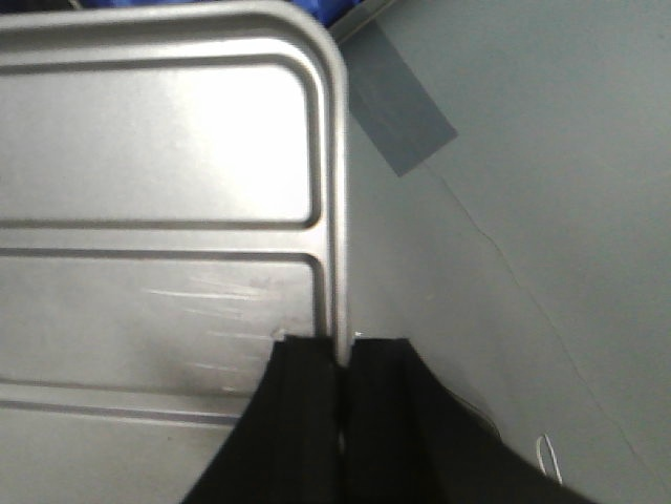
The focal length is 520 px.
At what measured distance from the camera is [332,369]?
0.098 metres

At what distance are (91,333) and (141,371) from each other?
0.016 meters

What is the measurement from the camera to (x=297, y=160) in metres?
0.123

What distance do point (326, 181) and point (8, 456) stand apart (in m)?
0.119

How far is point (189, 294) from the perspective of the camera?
0.132 metres

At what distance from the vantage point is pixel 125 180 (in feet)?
0.417

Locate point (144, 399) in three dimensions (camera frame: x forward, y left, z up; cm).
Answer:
(13.9, 5.1, -4.4)

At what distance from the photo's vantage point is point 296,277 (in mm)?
127

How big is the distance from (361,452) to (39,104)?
0.110 meters

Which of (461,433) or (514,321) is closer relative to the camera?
(461,433)

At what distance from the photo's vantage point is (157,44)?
4.67 inches

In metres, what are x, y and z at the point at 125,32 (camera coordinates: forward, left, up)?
(0.117, 0.047, 0.045)

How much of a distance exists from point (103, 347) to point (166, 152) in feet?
0.178

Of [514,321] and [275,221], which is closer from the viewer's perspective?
[275,221]

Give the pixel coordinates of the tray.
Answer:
[158,158]

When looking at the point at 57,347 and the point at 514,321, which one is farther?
the point at 514,321

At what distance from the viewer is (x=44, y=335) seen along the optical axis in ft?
0.454

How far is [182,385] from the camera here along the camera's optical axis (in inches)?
5.37
